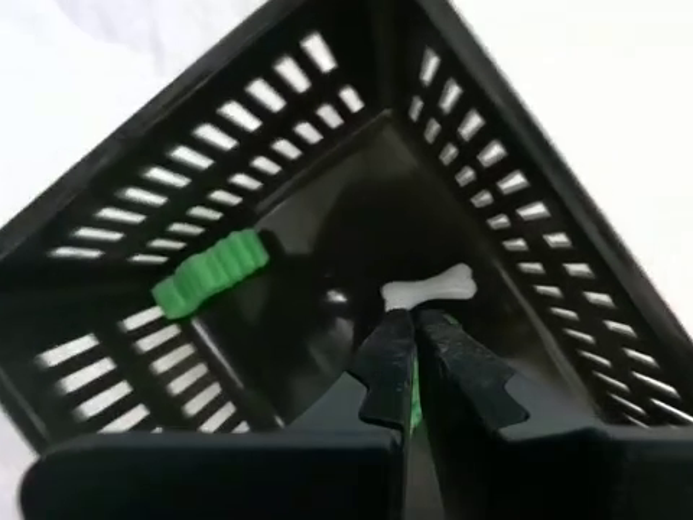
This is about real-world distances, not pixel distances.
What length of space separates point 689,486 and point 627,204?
0.107 meters

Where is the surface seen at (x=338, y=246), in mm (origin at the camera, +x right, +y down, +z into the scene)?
(-2, -4, 133)

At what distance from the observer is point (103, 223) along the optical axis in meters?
0.102

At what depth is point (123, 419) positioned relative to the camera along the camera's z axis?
10.7 cm

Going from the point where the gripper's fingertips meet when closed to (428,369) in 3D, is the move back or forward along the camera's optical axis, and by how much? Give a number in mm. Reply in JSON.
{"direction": "back", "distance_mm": 18}

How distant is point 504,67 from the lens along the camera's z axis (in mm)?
126

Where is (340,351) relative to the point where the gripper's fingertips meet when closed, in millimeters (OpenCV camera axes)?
(-20, 9, 28)

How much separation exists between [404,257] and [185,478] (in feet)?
0.329

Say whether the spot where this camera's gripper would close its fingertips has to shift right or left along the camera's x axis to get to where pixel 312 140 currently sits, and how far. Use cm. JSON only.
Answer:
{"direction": "left", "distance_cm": 2.7}

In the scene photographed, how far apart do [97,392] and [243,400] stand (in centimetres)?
4.2

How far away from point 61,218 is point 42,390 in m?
0.034

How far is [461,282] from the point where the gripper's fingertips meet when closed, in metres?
0.025

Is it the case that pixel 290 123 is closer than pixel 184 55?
Yes

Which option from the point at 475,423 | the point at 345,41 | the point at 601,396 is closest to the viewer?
the point at 475,423

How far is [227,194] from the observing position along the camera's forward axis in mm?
121

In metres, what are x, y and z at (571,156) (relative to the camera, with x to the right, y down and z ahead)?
(0.062, -0.028, 0.125)

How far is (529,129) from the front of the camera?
2.93 inches

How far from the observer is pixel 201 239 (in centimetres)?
13.2

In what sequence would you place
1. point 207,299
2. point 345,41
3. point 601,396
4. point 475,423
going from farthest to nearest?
point 207,299 > point 601,396 > point 345,41 > point 475,423

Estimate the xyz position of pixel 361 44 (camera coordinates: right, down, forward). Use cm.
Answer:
(0.3, -4.3, 9.4)

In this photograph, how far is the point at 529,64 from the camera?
125mm

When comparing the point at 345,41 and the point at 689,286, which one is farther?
the point at 689,286

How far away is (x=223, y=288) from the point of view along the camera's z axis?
0.136m

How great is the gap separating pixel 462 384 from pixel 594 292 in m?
0.037

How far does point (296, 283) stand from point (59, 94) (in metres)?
0.093

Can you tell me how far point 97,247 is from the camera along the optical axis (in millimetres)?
108

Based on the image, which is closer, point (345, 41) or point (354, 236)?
point (345, 41)
